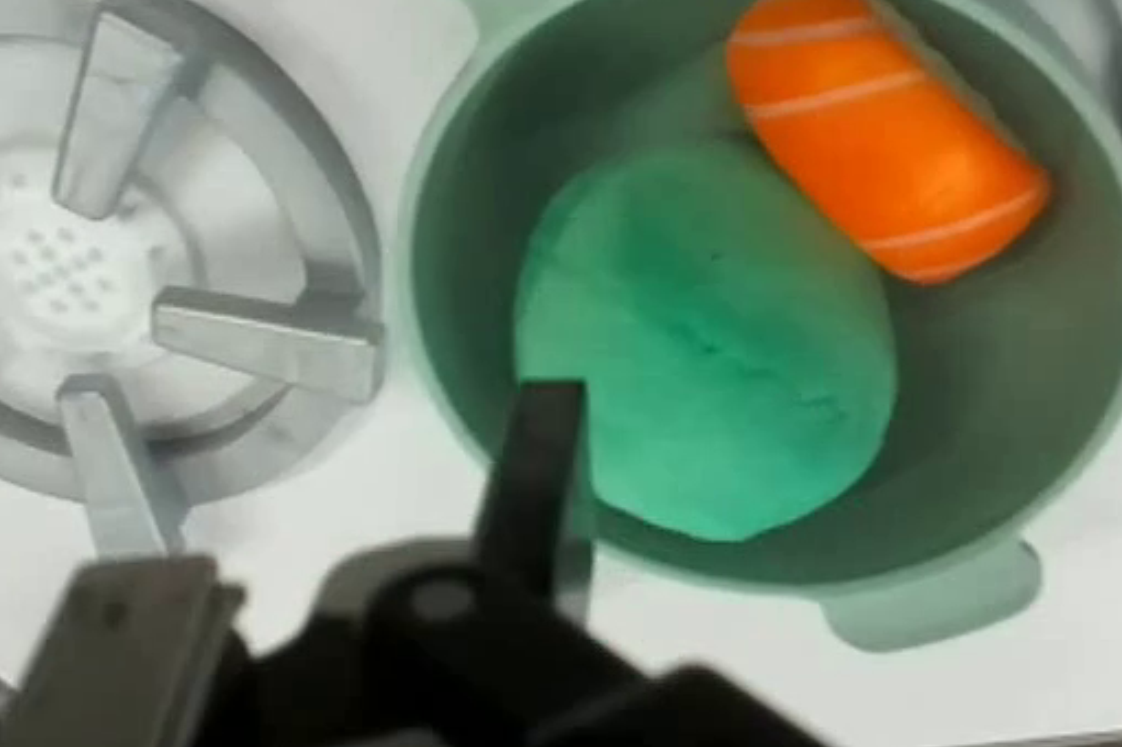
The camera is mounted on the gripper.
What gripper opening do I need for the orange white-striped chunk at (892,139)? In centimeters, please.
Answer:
2.9 cm
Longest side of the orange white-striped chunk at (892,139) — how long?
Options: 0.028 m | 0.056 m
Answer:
0.056 m
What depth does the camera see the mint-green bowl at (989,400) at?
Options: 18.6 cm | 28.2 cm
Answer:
28.2 cm
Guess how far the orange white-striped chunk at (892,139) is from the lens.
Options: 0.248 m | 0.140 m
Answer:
0.248 m
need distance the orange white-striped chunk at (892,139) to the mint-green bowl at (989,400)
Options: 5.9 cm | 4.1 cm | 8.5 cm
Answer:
5.9 cm
